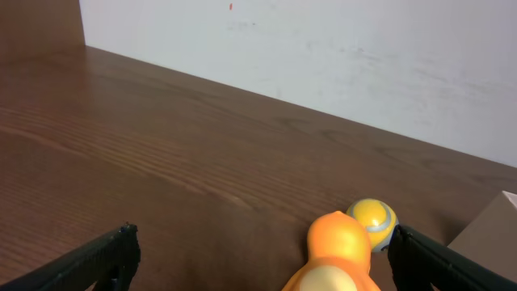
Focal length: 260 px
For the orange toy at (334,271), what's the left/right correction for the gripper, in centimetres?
5.8 centimetres to the right
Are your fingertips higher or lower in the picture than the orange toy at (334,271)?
higher
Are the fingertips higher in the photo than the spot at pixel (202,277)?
yes
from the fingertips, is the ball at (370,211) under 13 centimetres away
no
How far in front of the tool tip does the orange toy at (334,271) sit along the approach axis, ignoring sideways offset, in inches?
about 2.7 inches
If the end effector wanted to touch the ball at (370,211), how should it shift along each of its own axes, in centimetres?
11.9 centimetres to the right / 11.6 centimetres down / 15.3 centimetres forward
